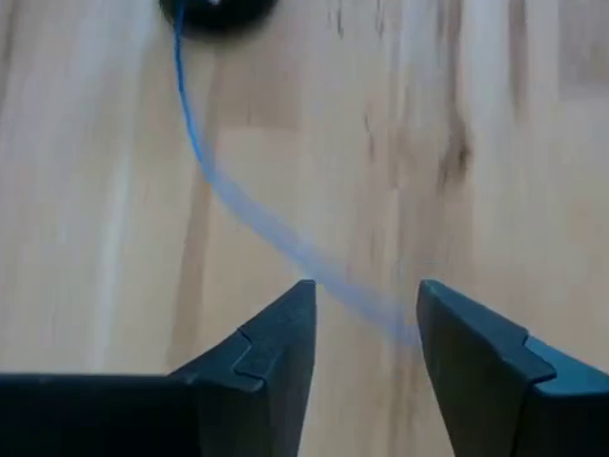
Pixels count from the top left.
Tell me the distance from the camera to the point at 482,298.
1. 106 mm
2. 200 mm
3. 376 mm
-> 2
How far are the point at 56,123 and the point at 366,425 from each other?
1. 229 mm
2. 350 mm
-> 1
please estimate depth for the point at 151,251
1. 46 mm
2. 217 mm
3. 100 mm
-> 2
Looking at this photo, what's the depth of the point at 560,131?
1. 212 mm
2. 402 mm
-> 1
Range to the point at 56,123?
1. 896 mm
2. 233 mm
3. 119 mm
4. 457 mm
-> 2
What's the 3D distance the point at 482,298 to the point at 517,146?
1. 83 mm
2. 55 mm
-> 1
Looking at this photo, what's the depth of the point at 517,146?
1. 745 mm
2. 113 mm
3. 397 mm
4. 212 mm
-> 4
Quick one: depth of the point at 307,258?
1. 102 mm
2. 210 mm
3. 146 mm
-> 2
